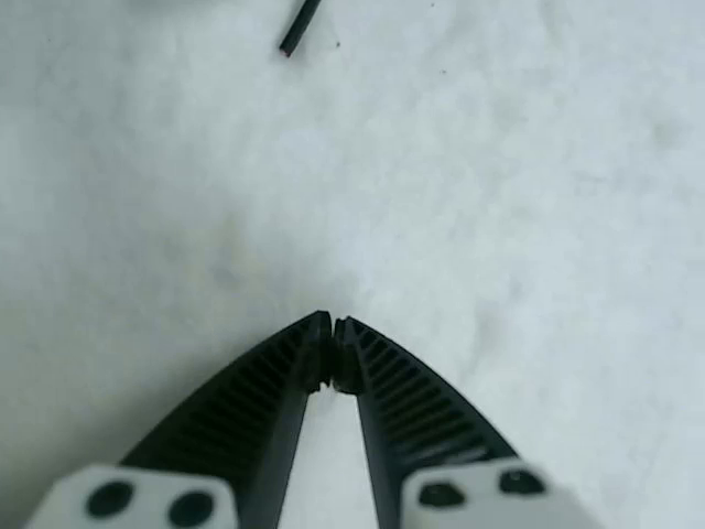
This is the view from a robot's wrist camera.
point x=184, y=132 camera range - 13.5 cm
point x=390, y=441-to-point x=628, y=150 depth gap - 6.1 cm
point x=160, y=165 camera depth - 13.3 cm
straight-line distance point x=397, y=27 to point x=390, y=441 - 11.3 cm
dist point x=419, y=164 to point x=160, y=165 - 7.0 cm
distance from camera to point x=419, y=164 - 14.1 cm
point x=136, y=366 depth value - 12.9 cm
point x=397, y=27 depth value - 14.4 cm
